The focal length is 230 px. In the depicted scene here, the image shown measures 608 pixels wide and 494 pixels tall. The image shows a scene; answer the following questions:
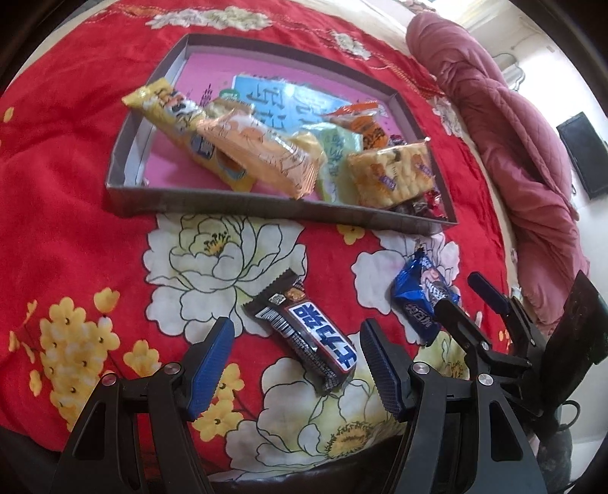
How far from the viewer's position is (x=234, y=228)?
0.463ft

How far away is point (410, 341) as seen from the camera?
18.0 cm

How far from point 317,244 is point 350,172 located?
6.6cm

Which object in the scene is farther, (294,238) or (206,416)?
(294,238)

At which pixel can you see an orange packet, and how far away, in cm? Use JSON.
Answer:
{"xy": [364, 121], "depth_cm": 18.2}

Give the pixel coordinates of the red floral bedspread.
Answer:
(76,213)

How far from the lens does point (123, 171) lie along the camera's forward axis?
0.108 metres

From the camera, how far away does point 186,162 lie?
0.140m

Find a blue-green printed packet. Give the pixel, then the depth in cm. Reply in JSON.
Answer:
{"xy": [273, 94], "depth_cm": 19.5}

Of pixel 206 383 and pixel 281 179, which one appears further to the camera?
pixel 281 179

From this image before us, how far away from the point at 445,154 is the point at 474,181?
0.097 meters

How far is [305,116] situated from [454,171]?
0.277 metres

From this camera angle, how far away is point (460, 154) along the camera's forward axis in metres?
0.373

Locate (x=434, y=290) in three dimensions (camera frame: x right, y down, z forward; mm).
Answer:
(121, 27, 186)

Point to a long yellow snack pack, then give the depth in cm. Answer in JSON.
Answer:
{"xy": [167, 114], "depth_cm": 11.0}

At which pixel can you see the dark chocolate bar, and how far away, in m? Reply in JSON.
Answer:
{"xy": [308, 334], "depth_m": 0.133}

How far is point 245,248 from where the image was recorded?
0.143 meters

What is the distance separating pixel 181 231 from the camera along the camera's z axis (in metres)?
0.130

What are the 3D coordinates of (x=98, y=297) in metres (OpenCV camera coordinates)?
(-0.113, 0.021, 0.095)

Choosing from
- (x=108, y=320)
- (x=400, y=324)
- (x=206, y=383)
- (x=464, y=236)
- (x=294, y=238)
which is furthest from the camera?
(x=464, y=236)

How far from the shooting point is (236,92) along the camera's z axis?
0.178 metres

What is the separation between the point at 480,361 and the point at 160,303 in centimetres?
19.9

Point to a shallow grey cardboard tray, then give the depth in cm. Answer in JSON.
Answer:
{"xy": [125, 190], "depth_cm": 9.5}
